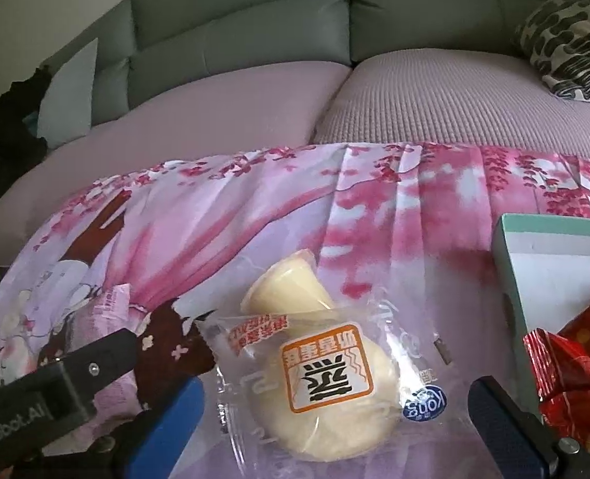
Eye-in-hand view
### Pixel (x=81, y=320) or pixel (x=129, y=275): which one is farther away from the camera?
Pixel (x=129, y=275)

### What's the additional depth of pixel (x=94, y=110) compared with pixel (x=274, y=95) in centimetres?
~43 cm

### need distance pixel (x=94, y=110) to pixel (x=274, y=95)
[centimetres]
~88 cm

### In terms of distance from the camera, does pixel (x=435, y=356) exceed pixel (x=339, y=297)? True or false?
False

### Camera-to-pixel (x=528, y=212) range in centimetres?
~18 cm

### I need the actual distance from pixel (x=528, y=212) to pixel (x=129, y=275), not the on-screen one. [centimetres]
~31 cm

